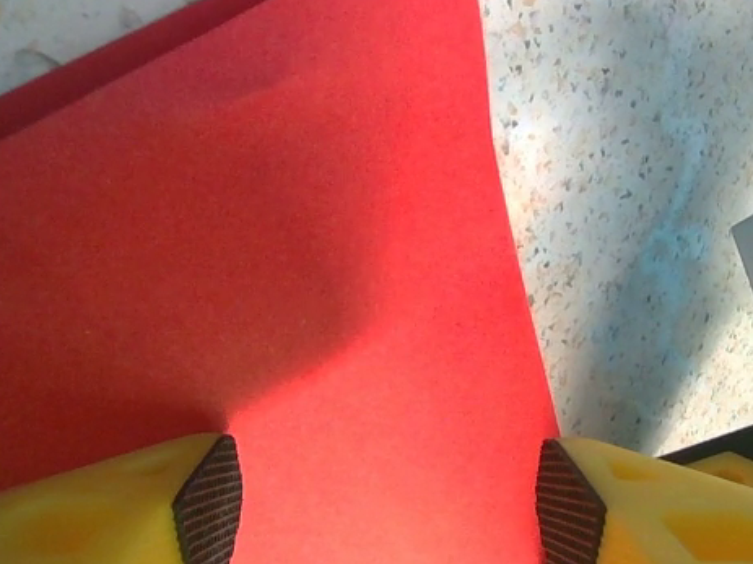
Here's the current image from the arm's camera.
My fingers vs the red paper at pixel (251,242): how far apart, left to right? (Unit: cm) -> left: 1.9 centimetres
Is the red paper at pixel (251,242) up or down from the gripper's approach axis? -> up
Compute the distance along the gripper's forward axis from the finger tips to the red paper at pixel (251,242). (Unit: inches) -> about 0.4 inches
